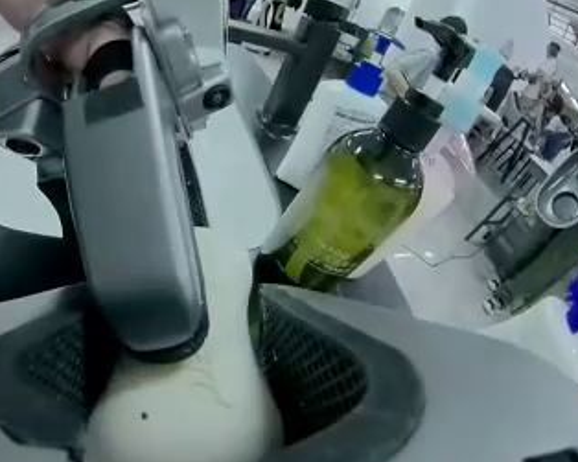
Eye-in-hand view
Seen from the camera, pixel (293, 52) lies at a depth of 0.307m.
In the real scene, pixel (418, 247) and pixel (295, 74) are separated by 1.737m, point to point.
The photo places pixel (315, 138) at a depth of 0.262m.
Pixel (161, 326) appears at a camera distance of 0.075m.
